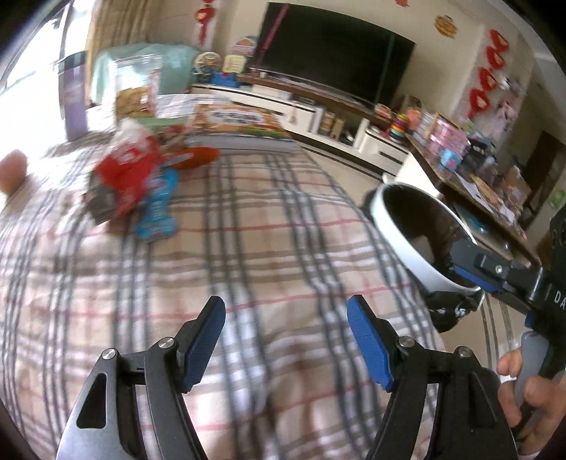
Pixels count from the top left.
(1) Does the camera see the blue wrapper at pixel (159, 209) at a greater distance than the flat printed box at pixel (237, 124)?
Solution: No.
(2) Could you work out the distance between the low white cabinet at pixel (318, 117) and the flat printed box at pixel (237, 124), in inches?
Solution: 53.4 inches.
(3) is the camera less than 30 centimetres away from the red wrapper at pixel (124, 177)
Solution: Yes.
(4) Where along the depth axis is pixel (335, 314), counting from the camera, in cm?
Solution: 16.1 centimetres.
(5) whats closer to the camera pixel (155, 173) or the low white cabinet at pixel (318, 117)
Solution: Pixel (155, 173).
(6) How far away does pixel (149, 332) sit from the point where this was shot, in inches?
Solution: 4.6 inches.
